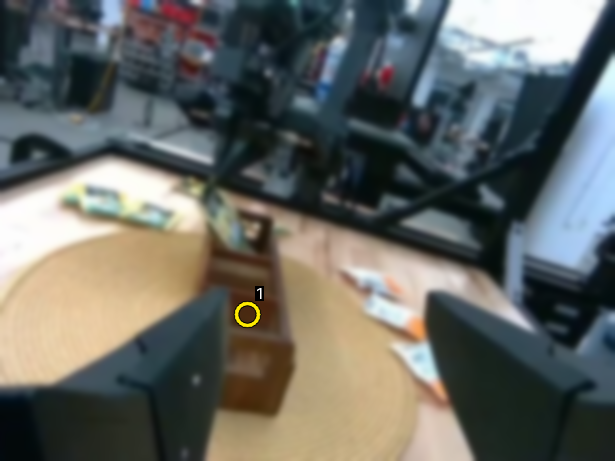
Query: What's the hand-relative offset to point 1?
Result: It needs 49 mm left, 118 mm down and 195 mm forward.
